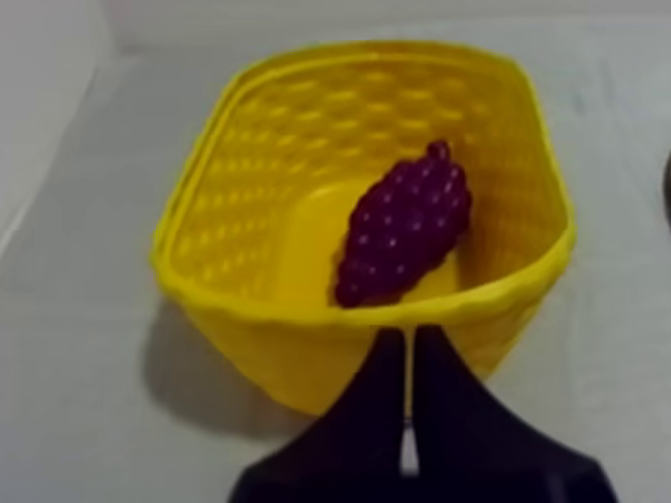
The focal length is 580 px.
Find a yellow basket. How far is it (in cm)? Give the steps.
Location: (198, 204)
Edge pixels: (153, 267), (560, 174)
Span in pixels = √((560 − 153)² + (267 − 174)²) = 417 px
Physical span ≈ 19.4 cm
Distance from the camera = focal length × physical span / span in pixels = 580 × 19.4 / 417 = 27.0 cm
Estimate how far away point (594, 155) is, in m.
0.46
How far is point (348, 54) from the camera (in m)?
0.39
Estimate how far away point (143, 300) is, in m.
0.38
